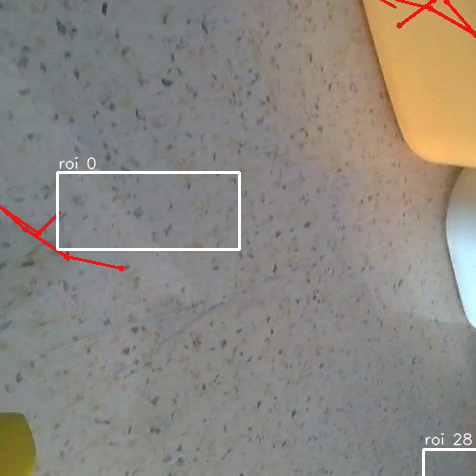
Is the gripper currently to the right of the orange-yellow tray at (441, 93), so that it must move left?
no

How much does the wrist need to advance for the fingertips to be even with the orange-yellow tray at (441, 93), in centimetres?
15.1

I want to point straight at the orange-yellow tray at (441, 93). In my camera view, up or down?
up

